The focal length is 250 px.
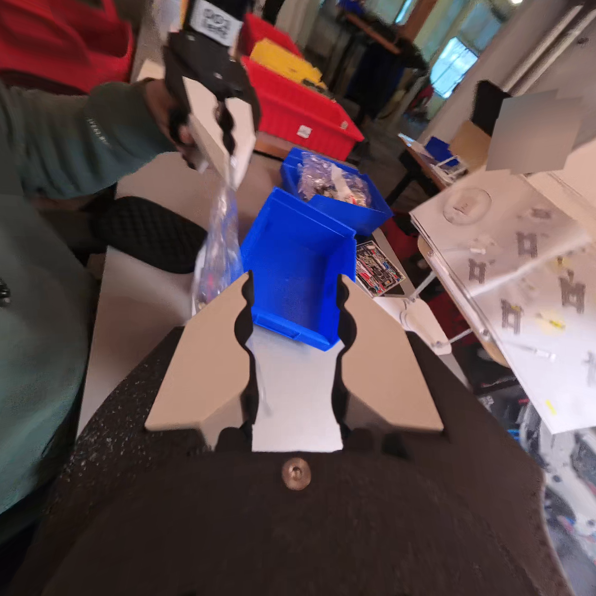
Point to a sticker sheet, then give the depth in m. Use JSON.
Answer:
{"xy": [379, 267], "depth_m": 0.738}

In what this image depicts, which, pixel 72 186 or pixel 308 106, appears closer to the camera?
pixel 72 186

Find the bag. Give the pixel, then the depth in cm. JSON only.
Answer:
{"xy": [221, 245], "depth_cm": 23.6}

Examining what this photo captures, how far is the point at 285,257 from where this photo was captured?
0.580 metres

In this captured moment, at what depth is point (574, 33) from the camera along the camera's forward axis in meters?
3.250

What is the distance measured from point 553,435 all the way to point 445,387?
23.83 inches

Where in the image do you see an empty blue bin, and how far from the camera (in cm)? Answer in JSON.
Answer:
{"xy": [300, 274], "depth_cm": 57.2}

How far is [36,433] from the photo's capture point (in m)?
0.257

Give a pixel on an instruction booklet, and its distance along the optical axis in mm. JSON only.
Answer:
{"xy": [516, 290], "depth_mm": 446}

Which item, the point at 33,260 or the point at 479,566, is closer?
the point at 479,566

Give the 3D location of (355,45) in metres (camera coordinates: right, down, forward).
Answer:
(0.742, -3.258, 3.222)

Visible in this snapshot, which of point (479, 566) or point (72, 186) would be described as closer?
point (479, 566)

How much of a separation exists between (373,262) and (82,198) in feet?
2.460

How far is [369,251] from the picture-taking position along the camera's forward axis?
765 mm

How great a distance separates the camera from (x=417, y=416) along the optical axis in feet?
0.210

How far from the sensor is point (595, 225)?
0.415m

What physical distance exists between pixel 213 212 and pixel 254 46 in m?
1.301

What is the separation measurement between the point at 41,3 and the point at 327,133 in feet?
3.169

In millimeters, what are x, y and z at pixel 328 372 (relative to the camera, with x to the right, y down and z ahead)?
(57, 137, 462)

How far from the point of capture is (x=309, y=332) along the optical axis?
1.396 feet

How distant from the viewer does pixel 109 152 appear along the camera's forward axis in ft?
1.066
